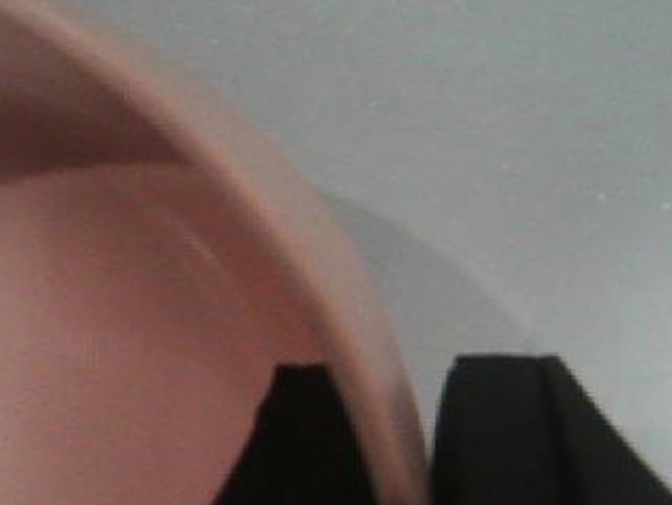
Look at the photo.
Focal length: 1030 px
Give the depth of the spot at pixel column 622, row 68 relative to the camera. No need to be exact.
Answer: About 156 millimeters from the camera.
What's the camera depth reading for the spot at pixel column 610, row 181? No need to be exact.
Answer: About 161 millimeters from the camera.
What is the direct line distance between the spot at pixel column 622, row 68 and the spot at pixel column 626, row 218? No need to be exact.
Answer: roughly 24 millimeters
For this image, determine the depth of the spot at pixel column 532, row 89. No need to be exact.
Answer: The camera is 160 millimeters from the spot at pixel column 532, row 89.
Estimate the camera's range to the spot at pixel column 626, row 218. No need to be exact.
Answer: The spot at pixel column 626, row 218 sits about 161 millimeters away.
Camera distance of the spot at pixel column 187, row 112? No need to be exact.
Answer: Roughly 161 millimeters.
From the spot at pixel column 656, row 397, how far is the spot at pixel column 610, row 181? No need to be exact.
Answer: Around 36 millimeters, point to point.
